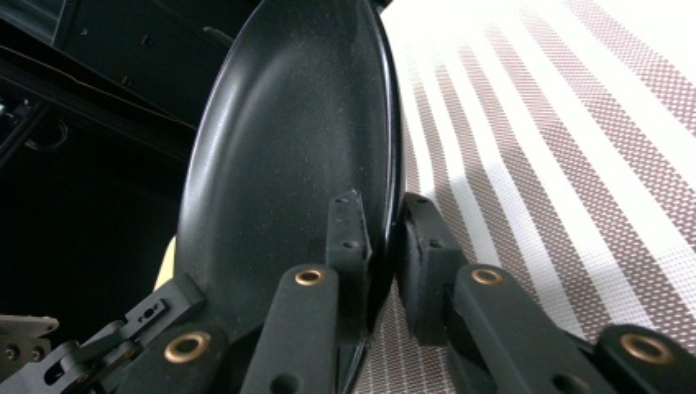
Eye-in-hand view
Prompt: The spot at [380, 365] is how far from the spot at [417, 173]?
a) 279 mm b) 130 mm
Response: b

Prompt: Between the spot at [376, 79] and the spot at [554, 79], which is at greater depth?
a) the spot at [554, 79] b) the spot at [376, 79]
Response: a

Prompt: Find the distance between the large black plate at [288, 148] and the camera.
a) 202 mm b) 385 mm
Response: a

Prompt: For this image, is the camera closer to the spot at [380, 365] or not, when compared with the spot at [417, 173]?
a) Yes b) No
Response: a

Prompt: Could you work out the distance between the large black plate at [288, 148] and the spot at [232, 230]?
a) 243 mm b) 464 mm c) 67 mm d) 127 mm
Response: c

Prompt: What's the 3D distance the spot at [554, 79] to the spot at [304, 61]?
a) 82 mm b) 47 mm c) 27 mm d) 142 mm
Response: d

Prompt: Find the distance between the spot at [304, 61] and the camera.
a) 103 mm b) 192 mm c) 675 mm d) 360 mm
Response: b

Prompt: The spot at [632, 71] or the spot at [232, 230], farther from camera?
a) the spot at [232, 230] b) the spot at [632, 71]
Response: a

